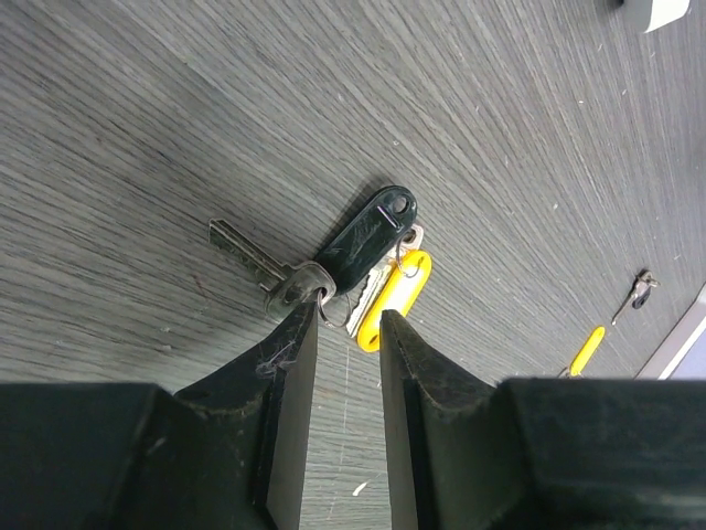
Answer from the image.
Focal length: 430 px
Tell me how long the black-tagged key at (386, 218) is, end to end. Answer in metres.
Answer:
Roughly 0.041 metres.
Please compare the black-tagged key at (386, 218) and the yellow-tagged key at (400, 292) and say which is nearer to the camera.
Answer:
The black-tagged key.
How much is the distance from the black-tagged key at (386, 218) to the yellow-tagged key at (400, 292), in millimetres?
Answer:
Roughly 38 millimetres.
